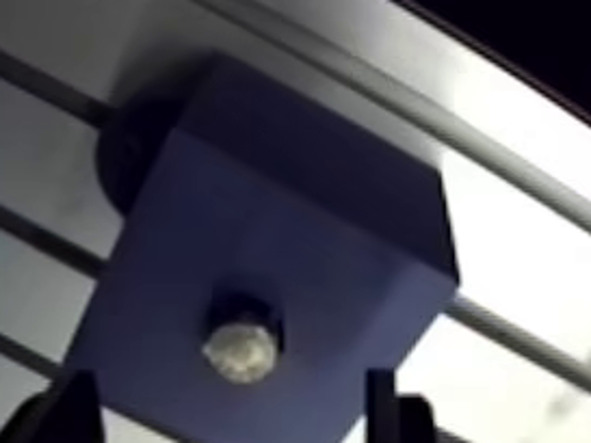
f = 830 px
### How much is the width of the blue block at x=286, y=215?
7.2 cm

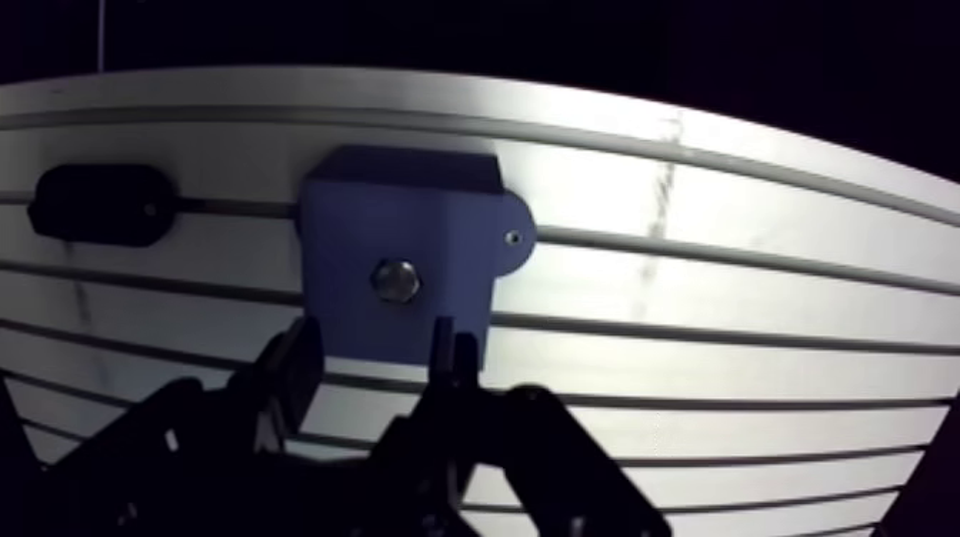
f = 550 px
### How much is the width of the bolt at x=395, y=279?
1.8 cm

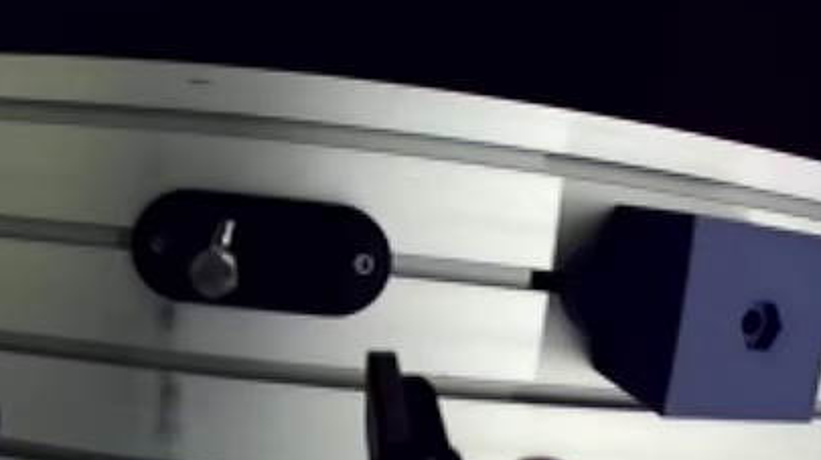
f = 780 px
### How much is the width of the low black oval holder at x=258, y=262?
4.5 cm

